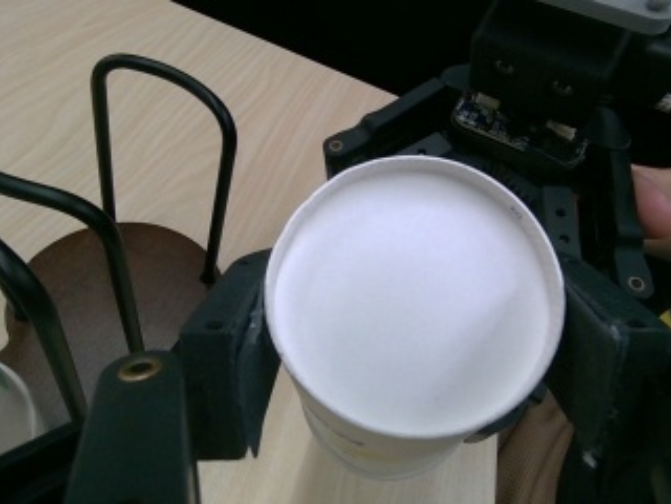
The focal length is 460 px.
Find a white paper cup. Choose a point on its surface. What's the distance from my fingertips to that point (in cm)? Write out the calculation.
Where the fingertips would meet: at (399, 282), depth ≈ 11.4 cm
White paper cup: at (414, 286), depth ≈ 8.2 cm
Forward = object depth - fingertip depth = 8.2 - 11.4 = -3.2 cm
Right of the fingertips ≈ 0.0 cm
Down from the fingertips ≈ -0.1 cm
Straight-line distance = √(forward² + right² + down²) = √((-3.2)² + 0.0² + (-0.1)²) = 3.2 cm
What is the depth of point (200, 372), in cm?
7.0
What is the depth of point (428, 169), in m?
0.087
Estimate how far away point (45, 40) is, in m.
0.386
